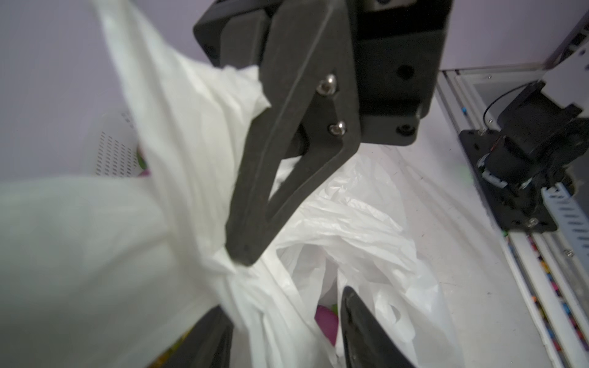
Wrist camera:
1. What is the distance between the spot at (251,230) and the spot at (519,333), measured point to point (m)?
0.384 m
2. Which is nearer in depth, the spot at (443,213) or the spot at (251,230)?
The spot at (251,230)
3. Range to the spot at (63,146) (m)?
0.384 m
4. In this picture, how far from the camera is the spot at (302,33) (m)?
0.061 m
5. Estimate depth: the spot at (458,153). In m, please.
0.403 m
